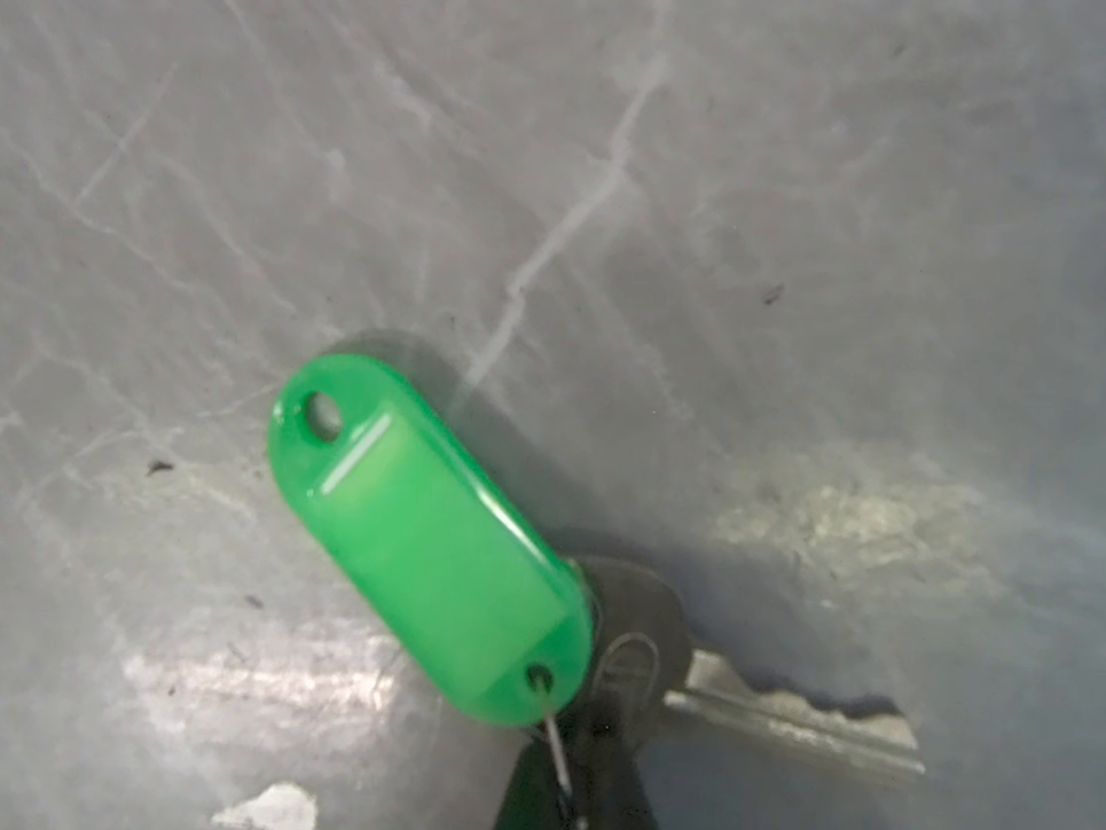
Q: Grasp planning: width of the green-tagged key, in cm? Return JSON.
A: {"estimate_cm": 2.0}
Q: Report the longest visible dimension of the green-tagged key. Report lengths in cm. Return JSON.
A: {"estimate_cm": 5.0}
